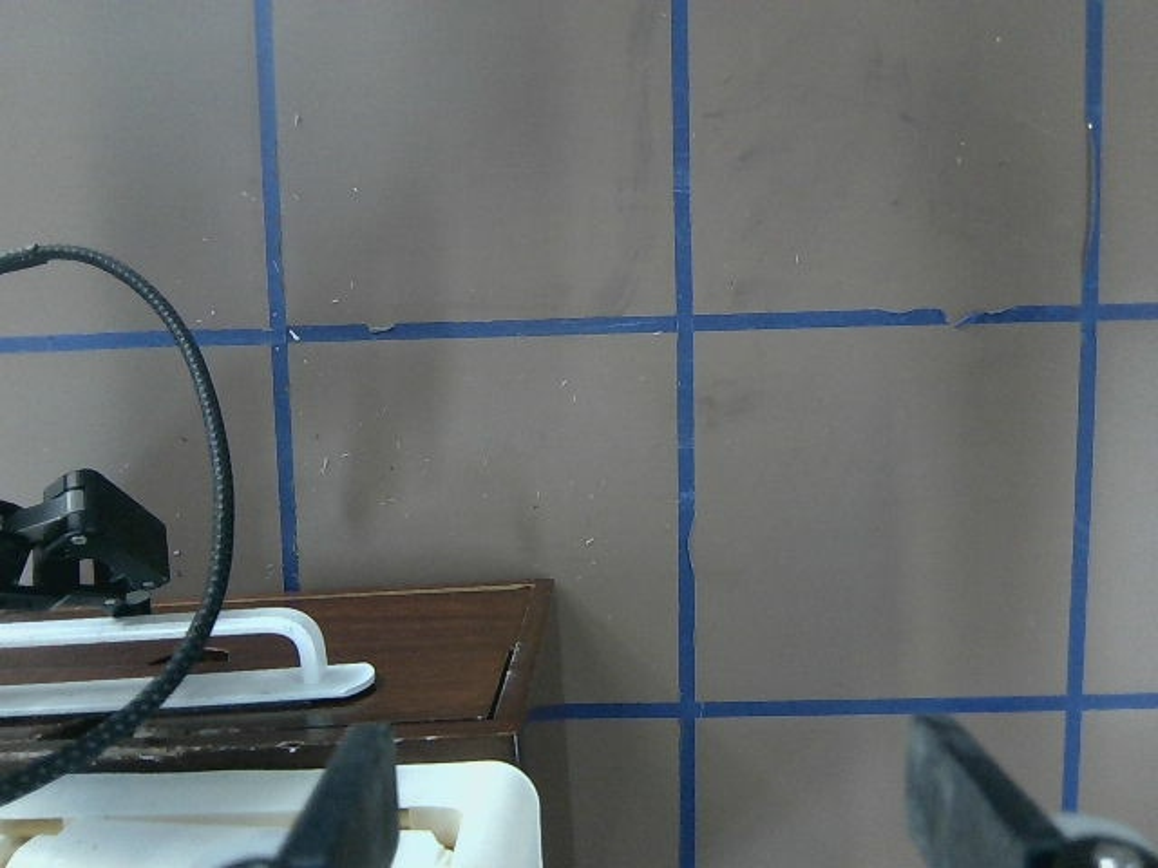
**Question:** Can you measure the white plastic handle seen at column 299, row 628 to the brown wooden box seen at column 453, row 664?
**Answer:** around 7.2cm

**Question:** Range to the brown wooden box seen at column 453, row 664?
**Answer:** around 39.1cm

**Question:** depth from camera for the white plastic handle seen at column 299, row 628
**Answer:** around 38.2cm

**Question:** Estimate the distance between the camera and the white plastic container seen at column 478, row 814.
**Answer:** around 29.3cm

